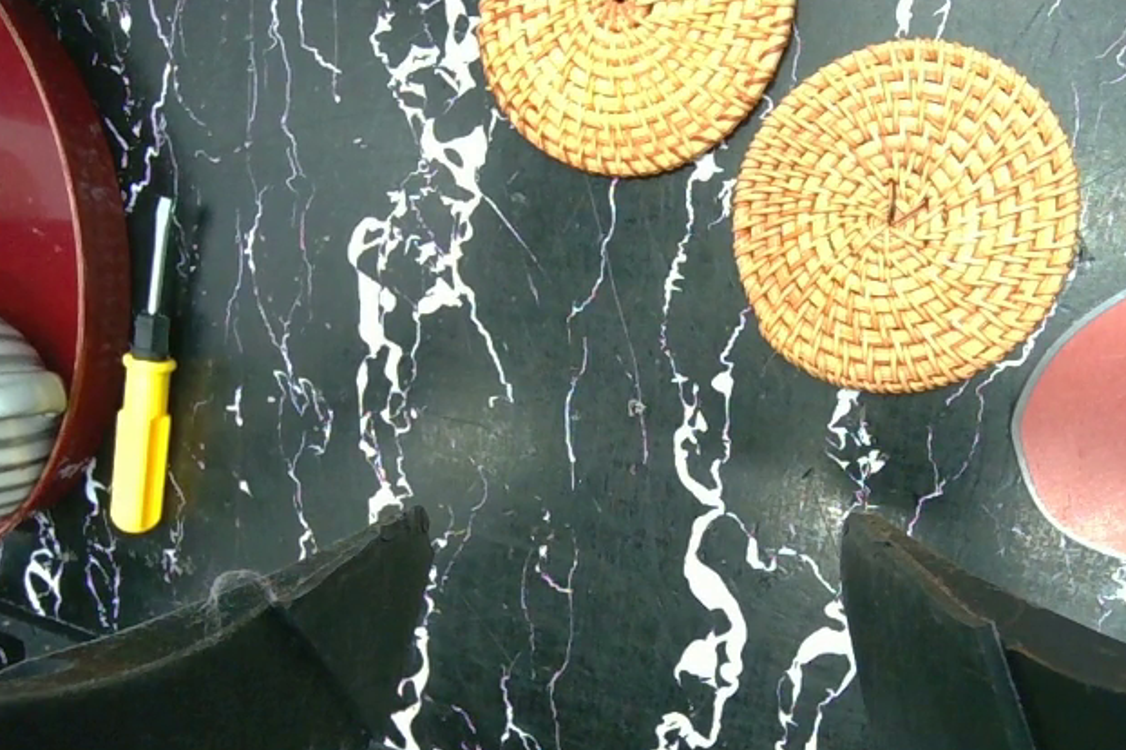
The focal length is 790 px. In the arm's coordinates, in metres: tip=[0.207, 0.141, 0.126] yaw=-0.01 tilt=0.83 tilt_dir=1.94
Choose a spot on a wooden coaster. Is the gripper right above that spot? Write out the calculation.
Wooden coaster: pixel (906, 203)
Spot straight below the gripper: (772, 451)
Error right in the picture ~ 0.040 m
Error up in the picture ~ 0.074 m
Picture right, in the arm's axes = (cos(yaw), sin(yaw)) = (cos(-0.01), sin(-0.01)) = (1.000, -0.010)
Picture up, in the arm's axes = (-sin(yaw), cos(yaw)) = (0.010, 1.000)
Move = error right * picture right + error up * picture up = 0.040 * (1.000, -0.010) + 0.074 * (0.010, 1.000) = (0.041, 0.074) m
Goal = tip + move = (0.207, 0.141) + (0.041, 0.074) = (0.248, 0.215) m
Distance to move = sqrt(0.041**2 + 0.074**2) = 0.085 m
Lined up (within 0.02 m)? 0.085 >= 0.02, so no
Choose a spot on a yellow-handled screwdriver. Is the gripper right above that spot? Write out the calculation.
Yellow-handled screwdriver: pixel (142, 428)
Spot straight below the gripper: (772, 451)
Error right in the picture ~ -0.270 m
Error up in the picture ~ -0.001 m
Picture right, in the arm's axes = (cos(yaw), sin(yaw)) = (cos(-0.01), sin(-0.01)) = (1.000, -0.010)
Picture up, in the arm's axes = (-sin(yaw), cos(yaw)) = (0.010, 1.000)
Move = error right * picture right + error up * picture up = -0.270 * (1.000, -0.010) + (-0.001) * (0.010, 1.000) = (-0.270, 0.002) m
Goal = tip + move = (0.207, 0.141) + (-0.270, 0.002) = (-0.063, 0.143) m
Distance to move = sqrt((-0.270)**2 + 0.002**2) = 0.270 m
Lined up (within 0.02 m)? 0.270 >= 0.02, so no
